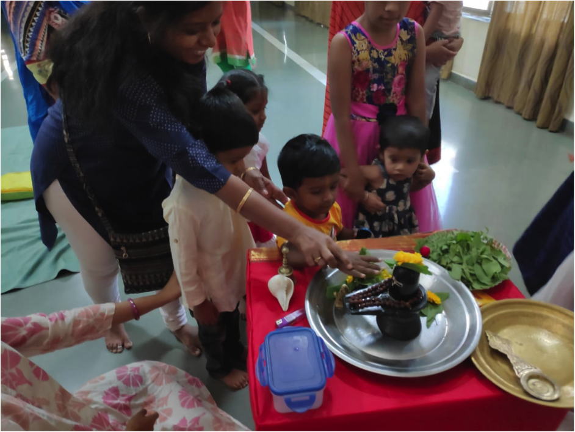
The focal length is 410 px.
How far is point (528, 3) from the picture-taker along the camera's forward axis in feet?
10.00

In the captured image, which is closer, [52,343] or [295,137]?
[52,343]

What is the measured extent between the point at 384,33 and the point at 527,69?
2522 mm

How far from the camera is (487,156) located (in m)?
2.75

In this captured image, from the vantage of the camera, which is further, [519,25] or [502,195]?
[519,25]

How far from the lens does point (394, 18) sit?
42.9 inches

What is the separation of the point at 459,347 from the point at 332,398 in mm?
239

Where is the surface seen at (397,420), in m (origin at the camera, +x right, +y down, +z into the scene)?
(0.18, 0.33, 0.65)

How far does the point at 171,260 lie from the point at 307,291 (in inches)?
23.4

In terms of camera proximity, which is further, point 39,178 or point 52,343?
point 39,178

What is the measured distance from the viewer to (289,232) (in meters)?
0.86

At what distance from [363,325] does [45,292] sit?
5.13ft

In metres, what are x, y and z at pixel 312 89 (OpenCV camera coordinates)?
(0.25, -1.23, 3.94)

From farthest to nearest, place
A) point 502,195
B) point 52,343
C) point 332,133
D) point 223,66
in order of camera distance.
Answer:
point 502,195
point 223,66
point 332,133
point 52,343

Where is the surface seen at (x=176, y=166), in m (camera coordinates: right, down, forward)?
(-0.23, -0.10, 0.83)

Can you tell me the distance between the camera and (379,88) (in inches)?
48.2

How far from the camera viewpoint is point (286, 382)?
608 mm

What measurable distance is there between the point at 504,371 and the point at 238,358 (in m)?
0.92

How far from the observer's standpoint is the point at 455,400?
2.11 feet

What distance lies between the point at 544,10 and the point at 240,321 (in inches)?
121

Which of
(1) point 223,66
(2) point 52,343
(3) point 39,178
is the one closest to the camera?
(2) point 52,343

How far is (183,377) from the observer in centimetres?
109

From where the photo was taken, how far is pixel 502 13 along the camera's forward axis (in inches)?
128
